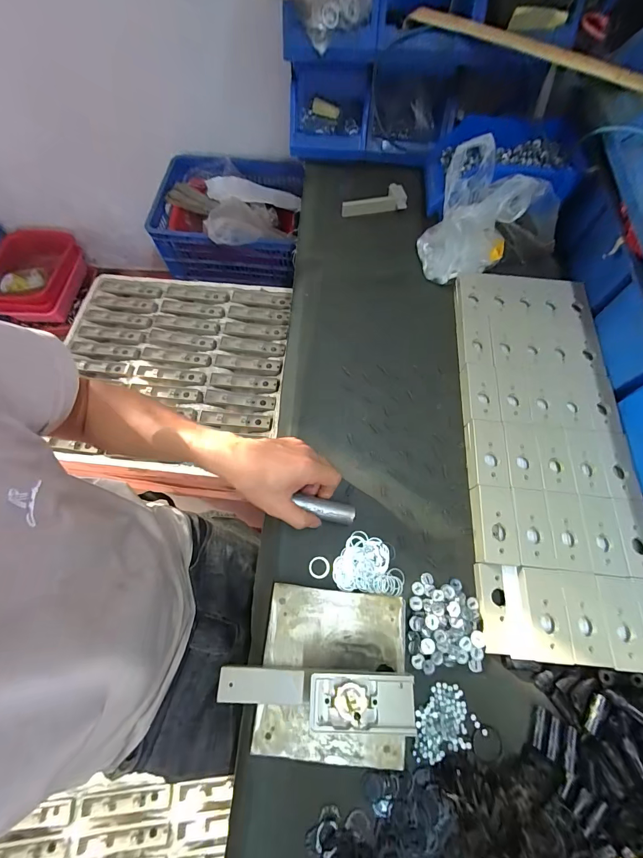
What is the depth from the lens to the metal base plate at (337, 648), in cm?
36.1
